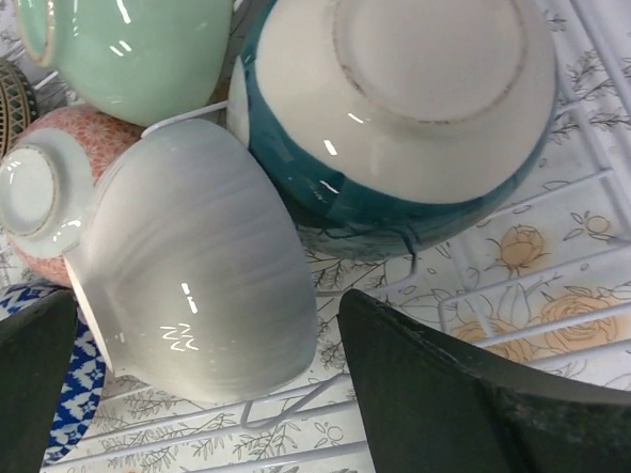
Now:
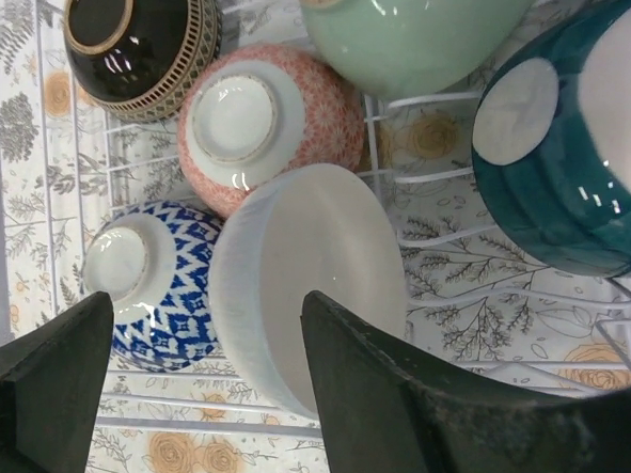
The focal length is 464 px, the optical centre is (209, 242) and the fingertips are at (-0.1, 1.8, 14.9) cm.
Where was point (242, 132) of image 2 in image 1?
[36, 202]
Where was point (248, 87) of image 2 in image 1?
[26, 157]
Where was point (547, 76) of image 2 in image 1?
[239, 70]
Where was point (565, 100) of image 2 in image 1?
[250, 88]
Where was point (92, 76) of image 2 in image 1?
out of view
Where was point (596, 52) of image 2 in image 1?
[263, 37]
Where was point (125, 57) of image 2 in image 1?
out of view
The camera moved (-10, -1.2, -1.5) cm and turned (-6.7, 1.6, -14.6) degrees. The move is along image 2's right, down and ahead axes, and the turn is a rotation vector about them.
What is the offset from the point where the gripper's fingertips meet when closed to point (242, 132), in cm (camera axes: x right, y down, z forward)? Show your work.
Same point in image 1: (36, 202)
Lens distortion: small
Without the rotation = (36, 202) rotated by (6.7, -1.6, 14.6) degrees = (40, 101)
Parallax in x = 40 - 242 = -202 px
Pixels from centre = 40 - 209 = -169 px
Depth = (focal length × move right - pixels from centre × move ahead) / parallax = (464 × (-10) - (-169) × (-1.5)) / (-202) = (-4640 - 253.5) / (-202) = -4893.5 / (-202) = 24.2 cm
Right of the camera = (x - centre x) × depth / focal length = (242 - 209) × 24.2 / 464 = 1.7 cm
Down from the camera = (y - centre y) × depth / focal length = (132 - 242) × 24.2 / 464 = -5.7 cm
From the fingertips = (right, down, depth) - fingertips = (1.7, -5.7, 24.2) - (-0.1, 1.8, 14.9) = (1.8, -7.5, 9.3) cm
Would the fingertips close on that exact spot? no
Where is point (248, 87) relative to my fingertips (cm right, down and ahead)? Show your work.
Same point in image 1: (26, 157)
Lens distortion: small
Without the rotation = (26, 157) rotated by (6.7, -1.6, 14.6) degrees = (40, 51)
Parallax in x = 40 - 248 = -208 px
Pixels from centre = 40 - 209 = -169 px
Depth = (focal length × move right - pixels from centre × move ahead) / parallax = (464 × (-10) - (-169) × (-1.5)) / (-208) = (-4640 - 253.5) / (-208) = -4893.5 / (-208) = 23.5 cm
Right of the camera = (x - centre x) × depth / focal length = (248 - 209) × 23.5 / 464 = 2.0 cm
Down from the camera = (y - centre y) × depth / focal length = (87 - 242) × 23.5 / 464 = -7.9 cm
From the fingertips = (right, down, depth) - fingertips = (2.0, -7.9, 23.5) - (-0.1, 1.8, 14.9) = (2.1, -9.7, 8.6) cm
Would the fingertips close on that exact spot? no
